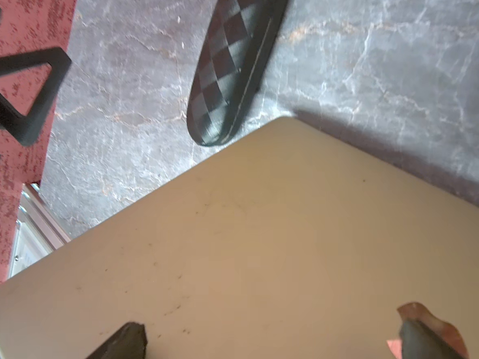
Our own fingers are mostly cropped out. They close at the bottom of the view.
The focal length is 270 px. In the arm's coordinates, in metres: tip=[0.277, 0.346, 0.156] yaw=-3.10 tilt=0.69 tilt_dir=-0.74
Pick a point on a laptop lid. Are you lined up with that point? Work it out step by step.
Laptop lid: at (263, 239)
Where the gripper would land, going straight down: (304, 305)
Error right in the picture: about -0.030 m
Error up in the picture: about 0.022 m
Picture right, in the arm's axes = (cos(yaw), sin(yaw)) = (cos(-3.10), sin(-3.10)) = (-0.999, -0.042)
Picture up, in the arm's axes = (-sin(yaw), cos(yaw)) = (0.042, -0.999)
Move = error right * picture right + error up * picture up = -0.030 * (-0.999, -0.042) + 0.022 * (0.042, -0.999) = (0.031, -0.021) m
Target = tip + move = (0.277, 0.346) + (0.031, -0.021) = (0.308, 0.325) m
Distance to move = sqrt(0.031^2 + (-0.021)^2) = 0.037 m
Lined up (within 0.02 m)? 0.037 >= 0.02, so no
